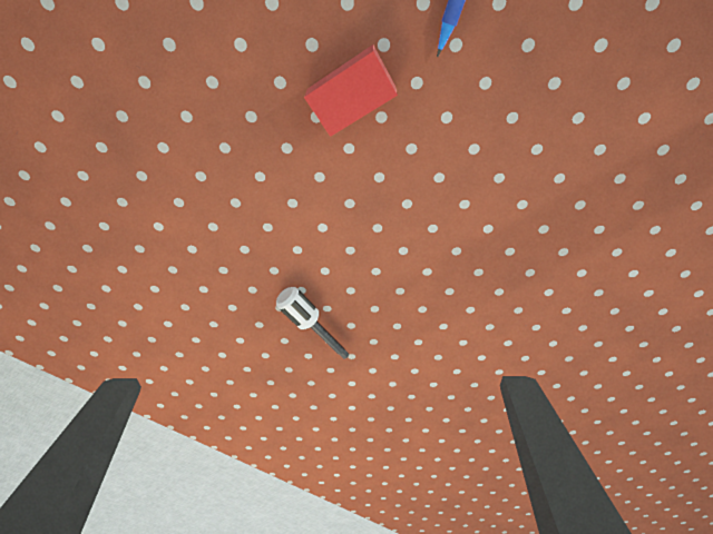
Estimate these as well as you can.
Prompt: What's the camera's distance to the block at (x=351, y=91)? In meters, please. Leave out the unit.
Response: 0.294

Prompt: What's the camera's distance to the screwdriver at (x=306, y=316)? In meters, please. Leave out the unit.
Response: 0.419

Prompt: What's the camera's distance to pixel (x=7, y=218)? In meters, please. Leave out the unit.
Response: 0.386

